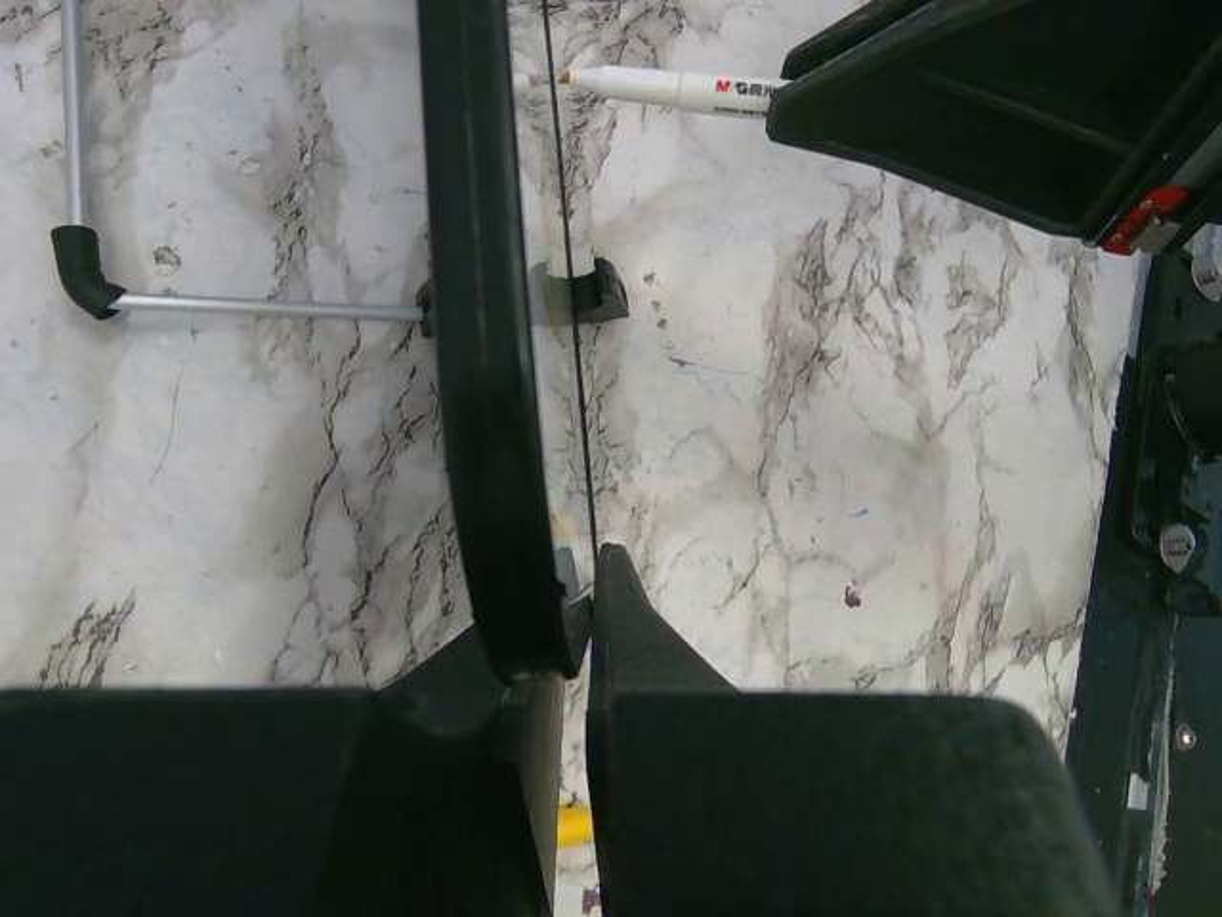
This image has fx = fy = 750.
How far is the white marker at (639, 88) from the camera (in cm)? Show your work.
Real size ≈ 5.6 cm
Opposite edges: (561, 82), (771, 99)
Apparent size = √((771 - 561)² + (99 - 82)²) = 211 px
Depth = focal length · real size / apparent size = 750 · 5.6 / 211 = 19.9 cm
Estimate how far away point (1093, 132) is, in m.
0.163
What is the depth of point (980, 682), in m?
0.331
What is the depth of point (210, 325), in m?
0.228
